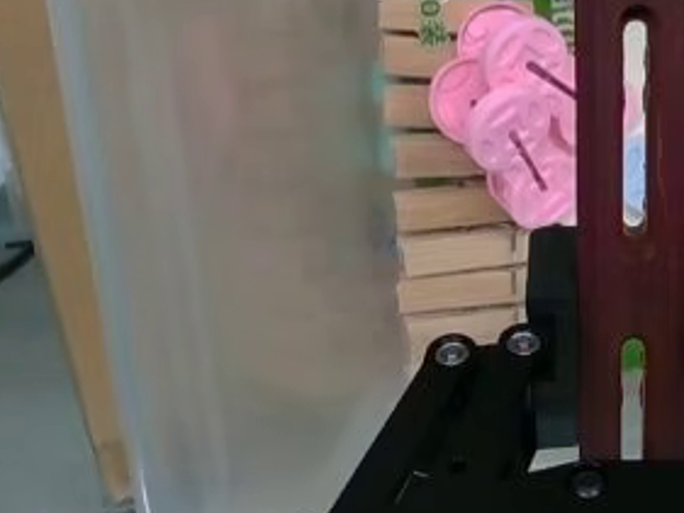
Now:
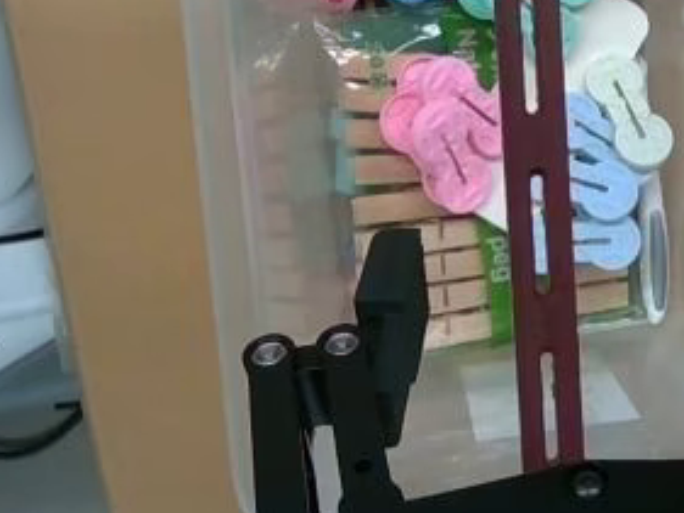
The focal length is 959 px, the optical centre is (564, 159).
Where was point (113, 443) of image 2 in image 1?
[79, 320]
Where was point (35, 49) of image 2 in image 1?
out of view
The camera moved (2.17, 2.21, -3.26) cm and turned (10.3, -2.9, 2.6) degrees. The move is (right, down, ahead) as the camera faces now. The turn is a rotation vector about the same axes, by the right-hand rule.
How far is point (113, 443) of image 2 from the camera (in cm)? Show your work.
Same point in image 1: (79, 320)
Lens distortion: small
Without the rotation = (79, 320) rotated by (-10.3, 2.9, -2.6) degrees = (128, 520)
Disparity in y = 520 - 443 = 77 px
Pixels from centre = 520 - 159 = 361 px
Depth = (focal length * move down - pixels from centre * move ahead) / disparity = (959 * 2.21 - 361 * (-3.26)) / 77 = (2119.39 - (-1176.86)) / 77 = 3296.25 / 77 = 42.8 cm
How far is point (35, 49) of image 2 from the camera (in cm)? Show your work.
Same point in image 1: out of view, so can't triangulate
Estimated depth ~ 41.4 cm
